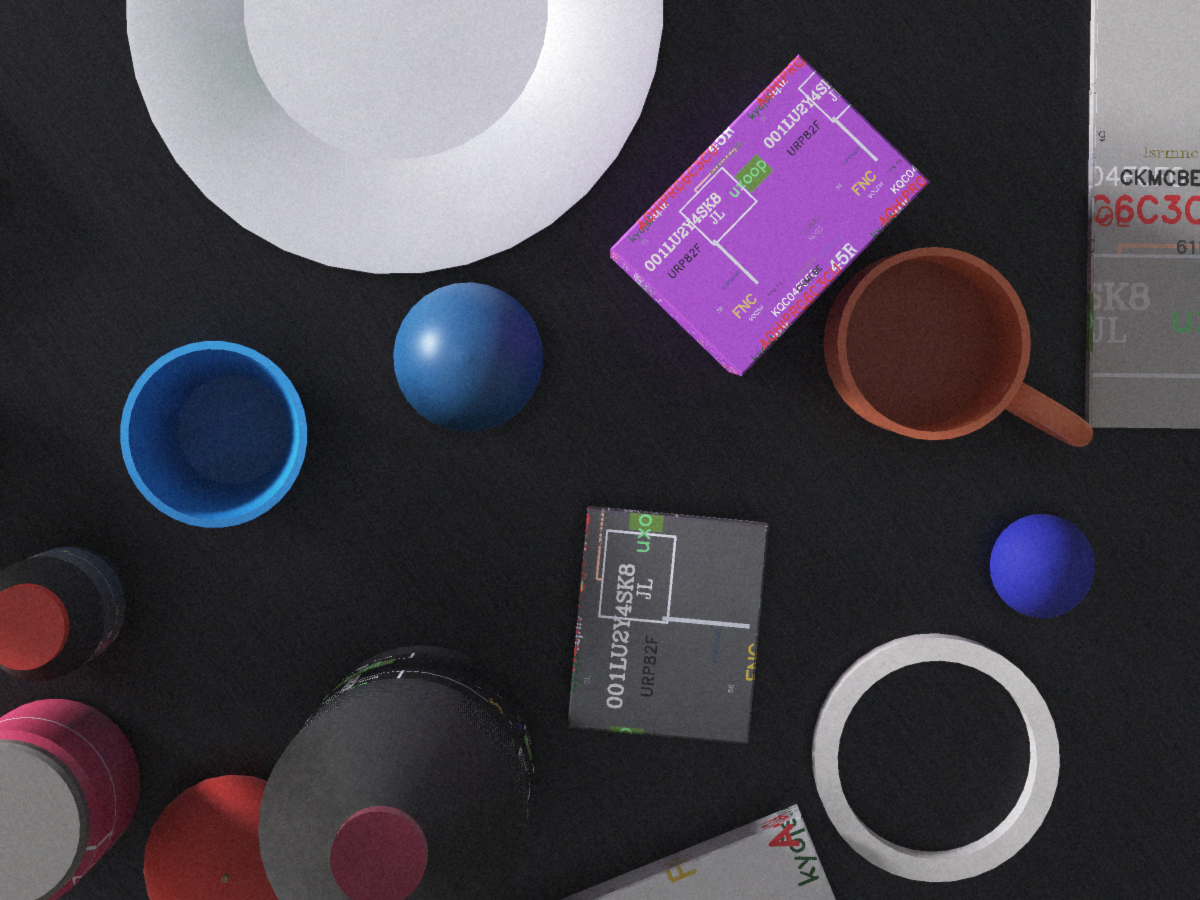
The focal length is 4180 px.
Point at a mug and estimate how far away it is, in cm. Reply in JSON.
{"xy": [937, 349], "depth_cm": 160.7}
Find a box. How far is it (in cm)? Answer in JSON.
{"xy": [768, 217], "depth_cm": 145.3}
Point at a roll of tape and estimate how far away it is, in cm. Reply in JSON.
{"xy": [991, 843], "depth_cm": 159.2}
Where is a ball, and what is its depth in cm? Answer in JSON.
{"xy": [468, 357], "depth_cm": 155.4}
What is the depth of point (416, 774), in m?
1.35
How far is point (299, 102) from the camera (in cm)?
160.5
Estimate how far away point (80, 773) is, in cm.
148.1
